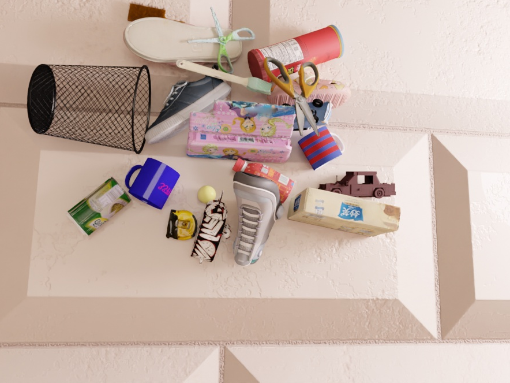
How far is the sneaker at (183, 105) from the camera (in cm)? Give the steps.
Opposite edges: (146, 141), (228, 83)
True span across the line of sight ≈ 22.2 cm
Span in pixels = √((228 - 146)² + (141 - 83)²) = 100 px
Focal length ≈ 530 px
Distance from the camera = focal length × true span / span in pixels = 530 × 22.2 / 100 = 117.7 cm
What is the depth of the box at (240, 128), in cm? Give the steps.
Opposite edges: (189, 127), (291, 134)
True span across the line of sight ≈ 22.3 cm
Span in pixels = √((291 - 189)² + (134 - 127)²) = 102 px
Distance from the camera = focal length × true span / span in pixels = 530 × 22.3 / 102 = 115.9 cm
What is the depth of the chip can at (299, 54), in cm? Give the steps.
Opposite edges: (249, 68), (342, 40)
True span across the line of sight ≈ 22.8 cm
Span in pixels = √((342 - 249)² + (68 - 40)²) = 97 px
Distance from the camera = focal length × true span / span in pixels = 530 × 22.8 / 97 = 124.6 cm
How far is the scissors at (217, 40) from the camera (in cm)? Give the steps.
Opposite edges: (187, 40), (233, 70)
True span across the line of sight ≈ 12.6 cm
Span in pixels = √((233 - 187)² + (70 - 40)²) = 55 px
Distance from the camera = focal length × true span / span in pixels = 530 × 12.6 / 55 = 121.4 cm
